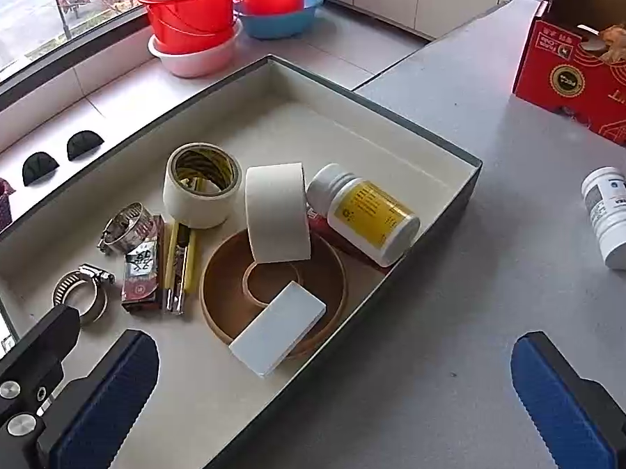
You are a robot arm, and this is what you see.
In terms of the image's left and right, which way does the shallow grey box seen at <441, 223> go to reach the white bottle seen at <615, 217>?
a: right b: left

a

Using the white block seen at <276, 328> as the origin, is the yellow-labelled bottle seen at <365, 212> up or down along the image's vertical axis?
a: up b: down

a

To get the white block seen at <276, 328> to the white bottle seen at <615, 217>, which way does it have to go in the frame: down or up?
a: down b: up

b

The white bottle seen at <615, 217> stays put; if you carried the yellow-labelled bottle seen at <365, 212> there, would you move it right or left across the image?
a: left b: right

b

